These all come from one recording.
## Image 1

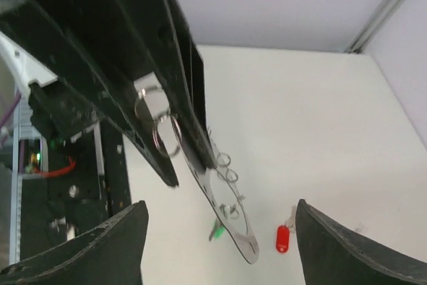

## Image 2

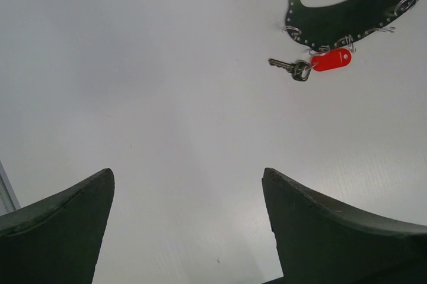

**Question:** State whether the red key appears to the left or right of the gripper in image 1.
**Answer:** right

